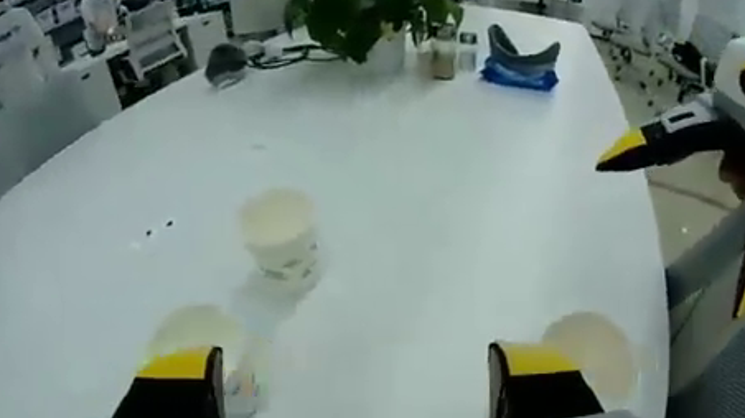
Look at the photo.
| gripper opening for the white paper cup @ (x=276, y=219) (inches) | 2.3 |
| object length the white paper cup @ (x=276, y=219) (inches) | 3.8 |
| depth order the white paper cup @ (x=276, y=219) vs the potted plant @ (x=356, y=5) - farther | potted plant |
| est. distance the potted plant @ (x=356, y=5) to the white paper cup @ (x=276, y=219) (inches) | 19.2 |
